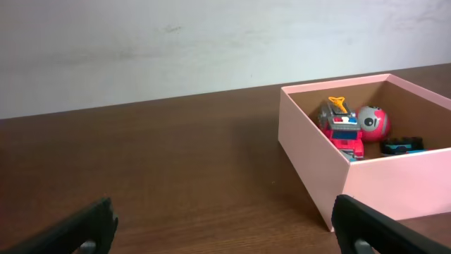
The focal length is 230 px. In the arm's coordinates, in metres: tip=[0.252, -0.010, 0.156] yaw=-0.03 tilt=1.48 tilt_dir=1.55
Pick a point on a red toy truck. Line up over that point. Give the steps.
Red toy truck: pixel (339, 125)
Spot straight below the gripper: below the picture
Offset right in the picture ~ 0.150 m
Offset up in the picture ~ 0.210 m
Picture right, in the arm's axes = (cos(yaw), sin(yaw)) = (cos(-0.03), sin(-0.03)) = (1.000, -0.030)
Picture up, in the arm's axes = (-sin(yaw), cos(yaw)) = (0.030, 1.000)
Move = offset right * picture right + offset up * picture up = 0.150 * (1.000, -0.030) + 0.210 * (0.030, 1.000) = (0.156, 0.205) m
Goal = tip + move = (0.252, -0.010) + (0.156, 0.205) = (0.408, 0.195) m
Distance to move = sqrt(0.156**2 + 0.205**2) = 0.258 m
Lined up already (within 0.02 m)? 0.258 >= 0.02, so no
